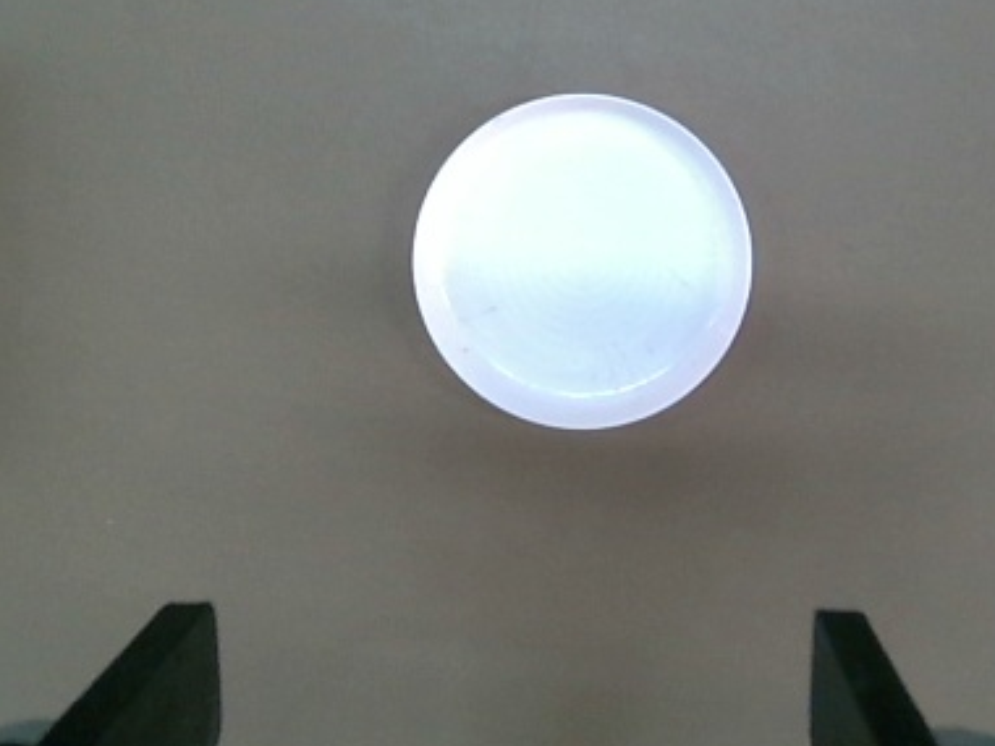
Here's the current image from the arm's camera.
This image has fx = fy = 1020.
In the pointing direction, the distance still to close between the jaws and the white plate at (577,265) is 40.2 cm.
